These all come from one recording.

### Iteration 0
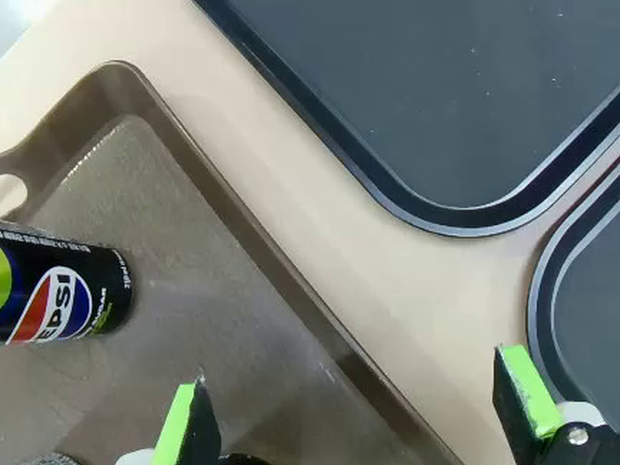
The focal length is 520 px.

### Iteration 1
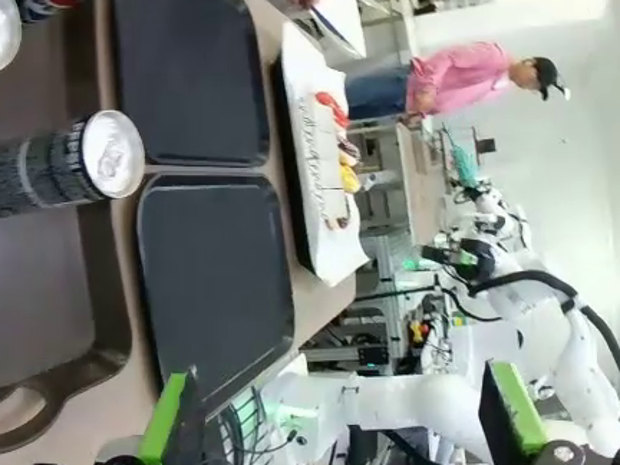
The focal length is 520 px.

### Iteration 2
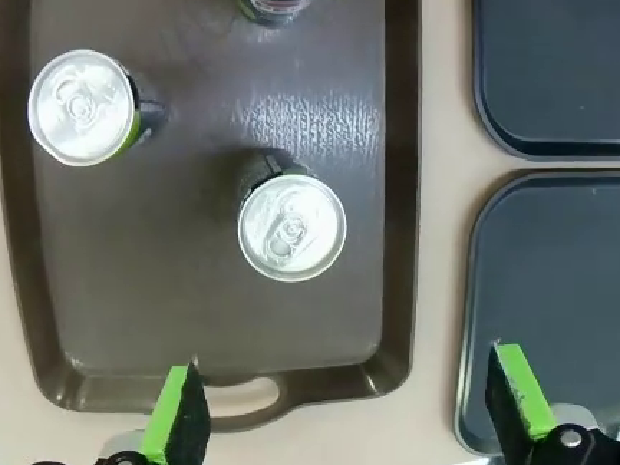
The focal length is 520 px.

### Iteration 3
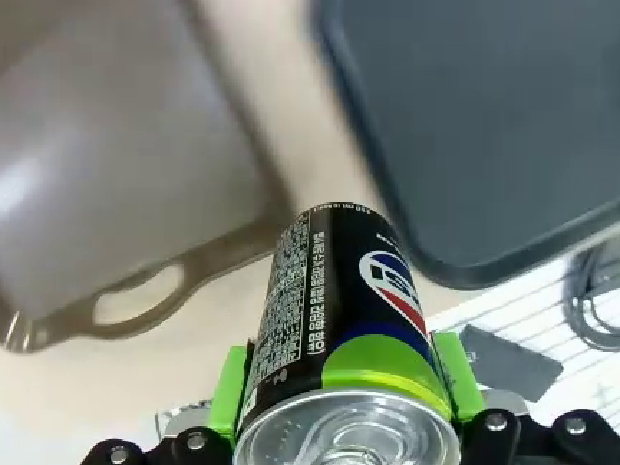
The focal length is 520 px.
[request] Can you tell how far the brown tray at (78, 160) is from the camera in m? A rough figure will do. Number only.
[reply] 0.34
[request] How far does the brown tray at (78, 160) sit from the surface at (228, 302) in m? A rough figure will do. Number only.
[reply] 0.15
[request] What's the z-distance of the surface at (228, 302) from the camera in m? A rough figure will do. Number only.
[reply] 0.39
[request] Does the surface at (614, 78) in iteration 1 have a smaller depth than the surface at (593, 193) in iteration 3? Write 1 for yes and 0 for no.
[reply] 0
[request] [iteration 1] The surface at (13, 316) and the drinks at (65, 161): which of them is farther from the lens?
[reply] surface at (13, 316)
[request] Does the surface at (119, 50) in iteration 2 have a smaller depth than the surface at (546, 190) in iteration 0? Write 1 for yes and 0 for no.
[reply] 0
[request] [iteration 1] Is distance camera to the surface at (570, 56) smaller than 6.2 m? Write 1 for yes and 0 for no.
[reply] 1
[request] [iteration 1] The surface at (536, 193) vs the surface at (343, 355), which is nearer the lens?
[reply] surface at (343, 355)
